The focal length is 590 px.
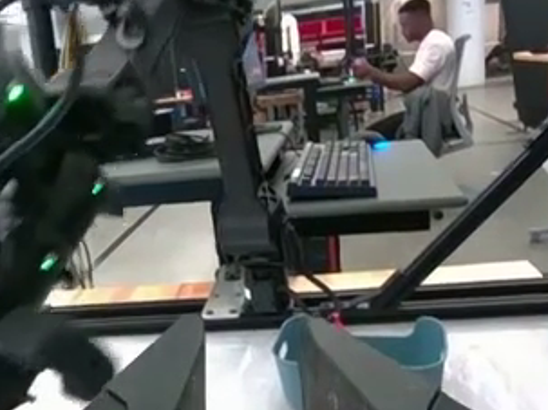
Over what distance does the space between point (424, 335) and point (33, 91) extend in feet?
1.419

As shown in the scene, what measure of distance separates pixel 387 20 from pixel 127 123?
4.791m

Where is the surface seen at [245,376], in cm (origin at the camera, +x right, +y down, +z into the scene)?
(-3.2, 18.4, 61.8)

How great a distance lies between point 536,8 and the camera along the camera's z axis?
4627 millimetres

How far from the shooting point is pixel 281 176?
1.229 metres

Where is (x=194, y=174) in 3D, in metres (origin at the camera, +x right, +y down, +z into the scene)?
(-0.148, -0.056, 1.067)

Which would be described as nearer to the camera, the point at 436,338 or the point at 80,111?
the point at 80,111

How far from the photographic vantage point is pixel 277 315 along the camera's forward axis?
2.396 ft

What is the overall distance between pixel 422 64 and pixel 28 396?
3.745 metres

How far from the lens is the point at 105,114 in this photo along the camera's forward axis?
1.151ft

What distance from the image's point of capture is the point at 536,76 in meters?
4.379

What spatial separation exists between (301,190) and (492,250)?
240.0 cm

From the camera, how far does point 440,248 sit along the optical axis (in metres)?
0.703

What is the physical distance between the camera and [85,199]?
341 millimetres

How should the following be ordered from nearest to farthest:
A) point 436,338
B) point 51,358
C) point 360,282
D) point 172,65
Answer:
point 51,358 < point 172,65 < point 436,338 < point 360,282

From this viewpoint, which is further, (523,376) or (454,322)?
(454,322)

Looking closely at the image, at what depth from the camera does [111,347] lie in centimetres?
70.2

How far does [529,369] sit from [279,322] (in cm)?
27.3

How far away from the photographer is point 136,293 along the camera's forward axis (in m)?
0.851

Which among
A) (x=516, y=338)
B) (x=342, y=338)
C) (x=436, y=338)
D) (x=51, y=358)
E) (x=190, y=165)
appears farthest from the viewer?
(x=190, y=165)

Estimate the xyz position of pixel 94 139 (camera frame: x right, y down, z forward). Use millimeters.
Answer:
(-110, -40, 352)

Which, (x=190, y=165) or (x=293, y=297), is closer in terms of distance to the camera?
(x=293, y=297)

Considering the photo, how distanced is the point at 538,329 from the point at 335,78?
11.751 feet
